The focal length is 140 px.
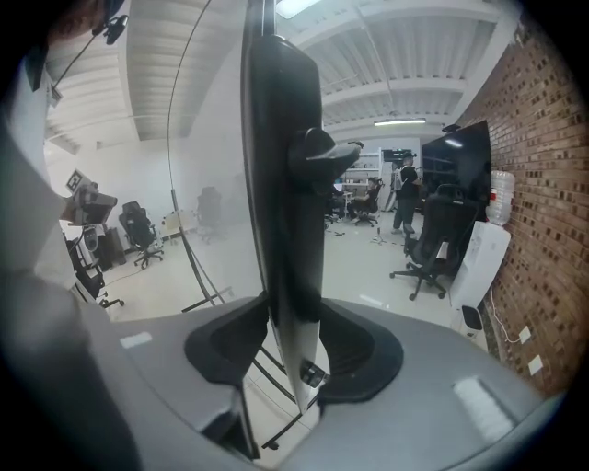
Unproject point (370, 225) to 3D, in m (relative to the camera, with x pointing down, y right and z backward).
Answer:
(-0.001, 1.872, -3.166)

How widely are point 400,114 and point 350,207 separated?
8.892ft

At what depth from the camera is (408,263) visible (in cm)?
152.4

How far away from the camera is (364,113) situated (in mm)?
2781

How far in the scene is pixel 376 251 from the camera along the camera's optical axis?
1.997 m

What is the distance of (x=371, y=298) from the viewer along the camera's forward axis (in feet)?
3.839

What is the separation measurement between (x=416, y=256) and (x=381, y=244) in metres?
1.261

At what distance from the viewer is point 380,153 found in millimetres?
3023

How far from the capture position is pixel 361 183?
3.647m

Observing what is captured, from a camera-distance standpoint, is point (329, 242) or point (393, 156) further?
point (393, 156)

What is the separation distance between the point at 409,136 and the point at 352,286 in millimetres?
4181

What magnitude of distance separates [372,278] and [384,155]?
3.849 metres

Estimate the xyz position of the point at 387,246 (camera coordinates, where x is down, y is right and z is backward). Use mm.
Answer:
(362, 1597, -2095)

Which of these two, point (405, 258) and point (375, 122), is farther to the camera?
point (375, 122)

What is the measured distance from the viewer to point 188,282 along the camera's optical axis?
1.524m

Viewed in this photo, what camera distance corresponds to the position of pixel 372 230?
2.860 m

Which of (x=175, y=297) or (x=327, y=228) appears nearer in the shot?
(x=175, y=297)
